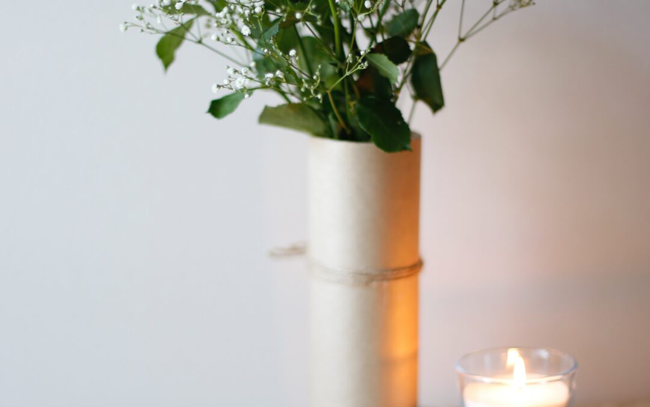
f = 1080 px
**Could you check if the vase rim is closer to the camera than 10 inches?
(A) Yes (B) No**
B

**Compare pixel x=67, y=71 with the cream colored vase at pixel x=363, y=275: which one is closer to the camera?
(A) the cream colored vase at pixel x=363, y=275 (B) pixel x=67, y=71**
A

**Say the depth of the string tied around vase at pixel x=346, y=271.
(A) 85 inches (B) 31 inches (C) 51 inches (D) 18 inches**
B

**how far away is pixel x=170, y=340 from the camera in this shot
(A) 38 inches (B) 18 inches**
A

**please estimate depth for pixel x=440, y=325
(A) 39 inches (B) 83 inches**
A

